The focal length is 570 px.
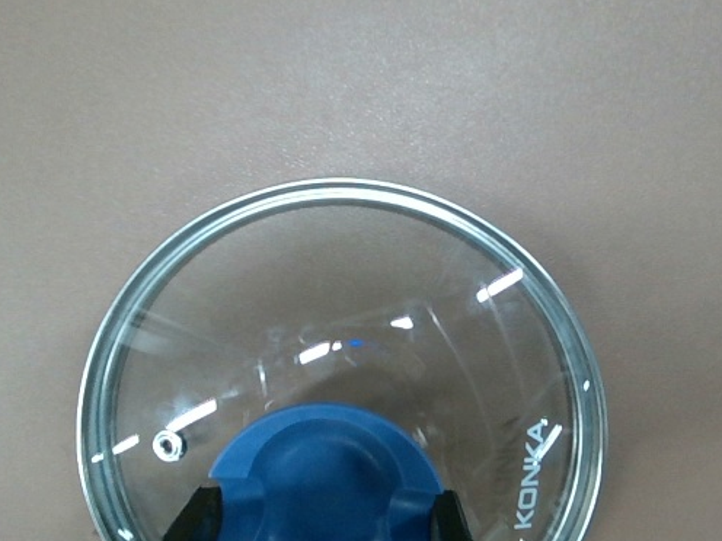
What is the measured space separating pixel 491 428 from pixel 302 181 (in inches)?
3.94

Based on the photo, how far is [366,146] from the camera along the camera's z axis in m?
0.180

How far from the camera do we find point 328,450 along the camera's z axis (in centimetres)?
14.6

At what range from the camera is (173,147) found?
18.1cm

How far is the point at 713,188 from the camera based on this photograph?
7.05 inches

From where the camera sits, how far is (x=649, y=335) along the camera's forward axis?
0.183 meters

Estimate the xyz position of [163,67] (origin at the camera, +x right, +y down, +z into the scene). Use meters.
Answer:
(-0.062, -0.063, 0.179)

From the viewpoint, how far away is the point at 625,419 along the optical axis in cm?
18.5

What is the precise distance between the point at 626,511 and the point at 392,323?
0.105 metres

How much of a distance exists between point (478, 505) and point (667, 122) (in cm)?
13.7

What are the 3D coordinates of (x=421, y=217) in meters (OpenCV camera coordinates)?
(0.019, -0.016, 0.177)

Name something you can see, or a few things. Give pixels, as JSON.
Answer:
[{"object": "glass lid", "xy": [328, 284]}]

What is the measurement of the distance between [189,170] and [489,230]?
3.81 inches

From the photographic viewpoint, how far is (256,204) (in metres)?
0.179

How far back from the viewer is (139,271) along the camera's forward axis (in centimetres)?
18.0
